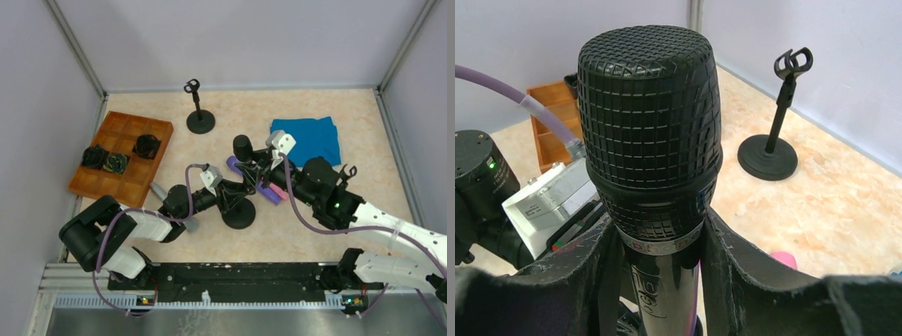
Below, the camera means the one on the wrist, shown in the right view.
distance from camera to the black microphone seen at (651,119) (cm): 7
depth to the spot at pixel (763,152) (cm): 58
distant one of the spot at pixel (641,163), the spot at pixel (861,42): spot at pixel (861,42)
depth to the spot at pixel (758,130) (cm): 65
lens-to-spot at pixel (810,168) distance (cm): 58
